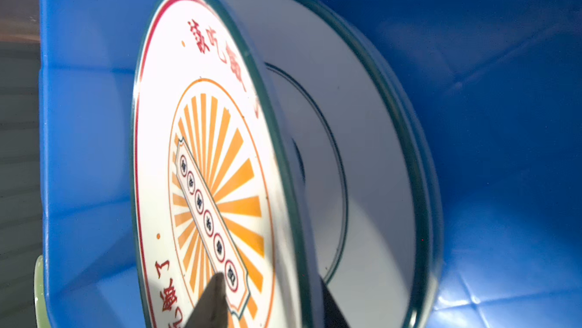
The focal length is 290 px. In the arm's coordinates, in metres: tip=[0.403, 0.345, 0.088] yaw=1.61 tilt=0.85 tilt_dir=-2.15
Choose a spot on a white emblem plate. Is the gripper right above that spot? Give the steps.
White emblem plate: pixel (181, 139)
Going straight down, the gripper lands at: (273, 283)
Error right in the image ≈ -0.080 m
Error up in the image ≈ 0.040 m
Image right, in the arm's axes = (cos(yaw), sin(yaw)) = (cos(1.61), sin(1.61)) = (-0.039, 0.999)
Image up, in the arm's axes = (-sin(yaw), cos(yaw)) = (-0.999, -0.039)
Move = error right × image right + error up × image up = -0.080 × (-0.039, 0.999) + 0.040 × (-0.999, -0.039) = (-0.037, -0.081) m
Goal = tip + move = (0.403, 0.345) + (-0.037, -0.081) = (0.366, 0.264) m
Length of the move = √((-0.037)² + (-0.081)²) = 0.089 m
Lined up (within 0.02 m)? 0.089 ≥ 0.02, so no
